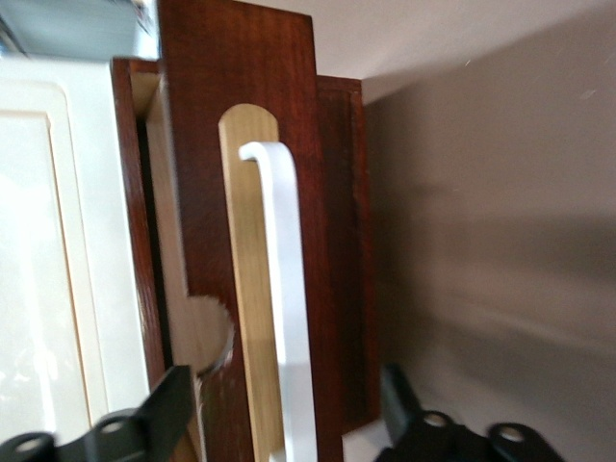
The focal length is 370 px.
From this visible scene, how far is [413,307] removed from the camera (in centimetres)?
30.1

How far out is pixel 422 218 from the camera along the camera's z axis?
28.0 centimetres

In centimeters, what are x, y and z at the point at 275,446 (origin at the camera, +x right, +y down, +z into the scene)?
(-1.8, 10.5, 18.6)

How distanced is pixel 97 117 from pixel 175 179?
0.135 meters

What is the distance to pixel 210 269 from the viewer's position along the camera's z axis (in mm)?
172

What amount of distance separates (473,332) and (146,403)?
0.677 feet

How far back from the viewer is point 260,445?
18.4cm

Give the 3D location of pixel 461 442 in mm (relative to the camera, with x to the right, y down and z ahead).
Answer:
(41, 56, 100)

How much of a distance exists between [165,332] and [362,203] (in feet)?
0.642

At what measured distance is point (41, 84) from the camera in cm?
23.8

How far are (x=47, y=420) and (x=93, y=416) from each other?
0.027 meters

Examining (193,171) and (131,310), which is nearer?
(193,171)

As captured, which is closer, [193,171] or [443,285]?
[193,171]

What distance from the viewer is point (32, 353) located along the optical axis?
0.249 m

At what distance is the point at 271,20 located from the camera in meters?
0.179

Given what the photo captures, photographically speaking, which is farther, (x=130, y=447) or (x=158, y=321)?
(x=158, y=321)

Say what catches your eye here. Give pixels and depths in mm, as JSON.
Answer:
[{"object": "white handle", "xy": [289, 319], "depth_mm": 161}]

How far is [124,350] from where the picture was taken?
0.889 feet
